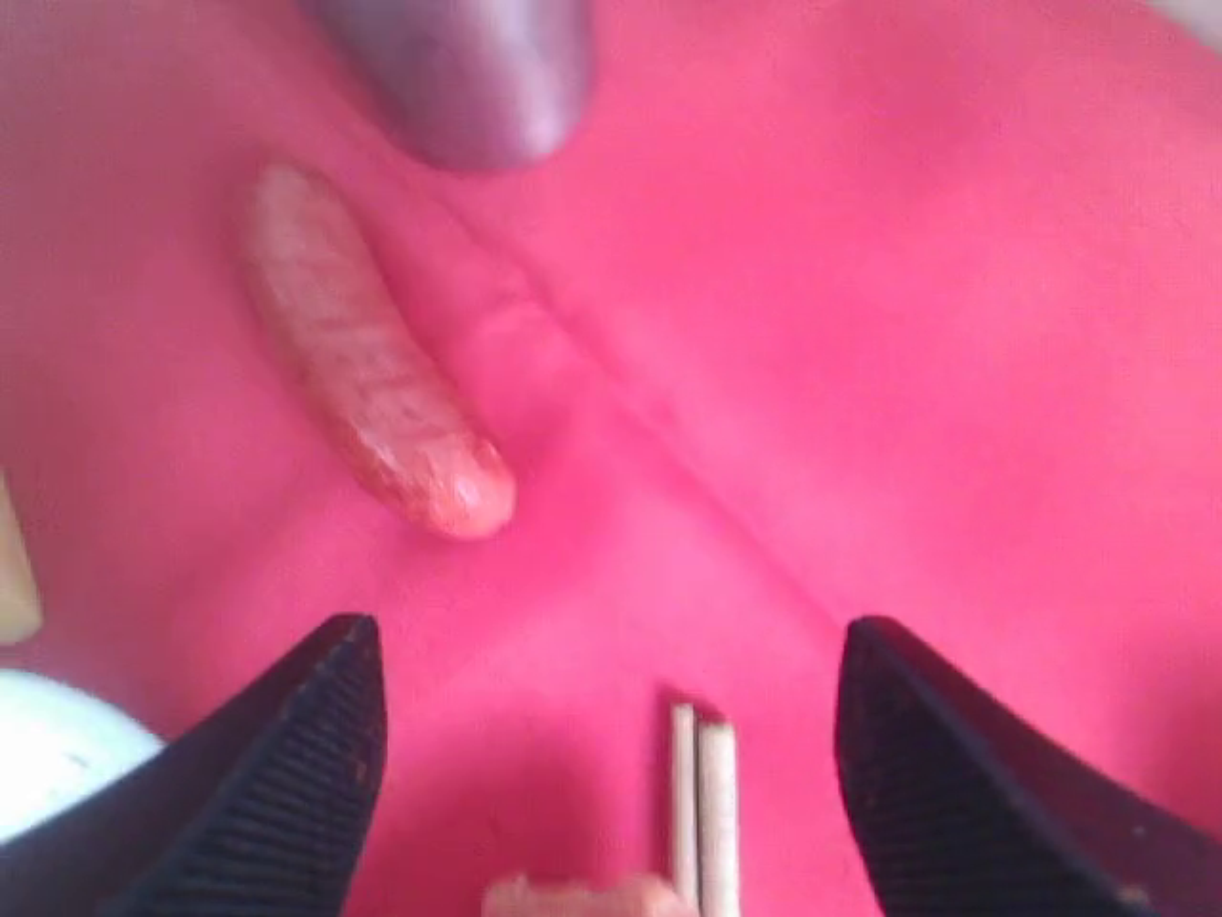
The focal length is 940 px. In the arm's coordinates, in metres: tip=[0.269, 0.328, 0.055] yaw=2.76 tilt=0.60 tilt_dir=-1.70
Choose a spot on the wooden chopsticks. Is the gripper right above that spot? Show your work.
Wooden chopsticks: at (699, 812)
Where the gripper would land: (668, 667)
Gap right in the image ≈ 0.006 m
Gap up in the image ≈ -0.027 m
Image right, in the arm's axes = (cos(yaw), sin(yaw)) = (cos(2.76), sin(2.76)) = (-0.928, 0.372)
Image up, in the arm's axes = (-sin(yaw), cos(yaw)) = (-0.372, -0.928)
Move = gap right * image right + gap up * image up = 0.006 * (-0.928, 0.372) + (-0.027) * (-0.372, -0.928) = (0.004, 0.027) m
New position = tip + move = (0.269, 0.328) + (0.004, 0.027) = (0.273, 0.355) m
Distance to move = sqrt(0.004^2 + 0.027^2) = 0.027 m
Lined up (within 0.02 m)? 0.027 >= 0.02, so no
